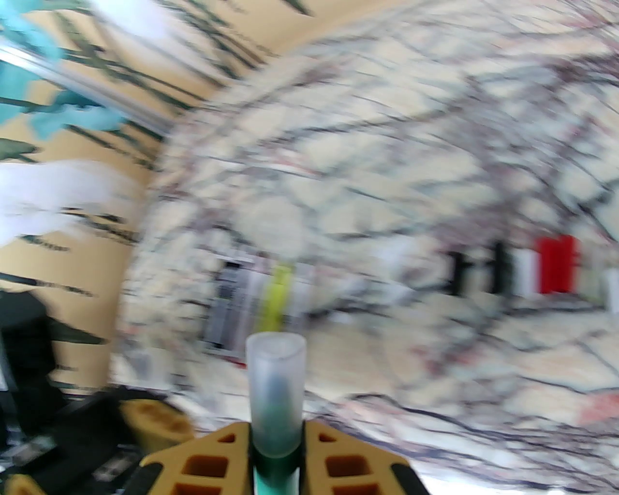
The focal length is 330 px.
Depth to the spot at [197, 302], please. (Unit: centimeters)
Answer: 44.2
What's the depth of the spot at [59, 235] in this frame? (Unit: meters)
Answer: 0.611
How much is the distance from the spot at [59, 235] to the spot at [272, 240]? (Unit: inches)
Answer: 21.6
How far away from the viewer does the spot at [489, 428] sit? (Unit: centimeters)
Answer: 16.3
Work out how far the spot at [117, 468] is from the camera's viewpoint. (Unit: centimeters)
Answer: 16.0
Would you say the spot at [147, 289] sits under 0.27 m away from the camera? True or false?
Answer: false
